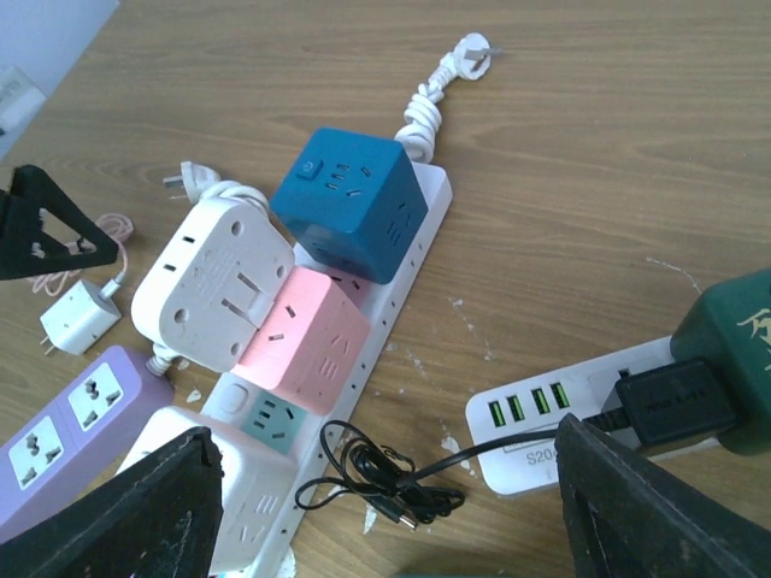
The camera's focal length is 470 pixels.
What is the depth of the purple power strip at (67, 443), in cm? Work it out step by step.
Physical span ≈ 5.6 cm
Edge pixels: (39, 413), (97, 475)
Span in pixels = √((97 − 39)² + (475 − 413)²) = 85 px
Depth = focal length × physical span ÷ span in pixels = 470 × 5.6 ÷ 85 = 31.0 cm
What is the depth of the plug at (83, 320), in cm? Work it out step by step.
Physical span ≈ 4.3 cm
Edge pixels: (61, 297), (99, 337)
Span in pixels = √((99 − 61)² + (337 − 297)²) = 55 px
Depth = focal length × physical span ÷ span in pixels = 470 × 4.3 ÷ 55 = 36.7 cm
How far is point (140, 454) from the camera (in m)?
0.207
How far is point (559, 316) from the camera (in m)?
0.272
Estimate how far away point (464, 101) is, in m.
0.366
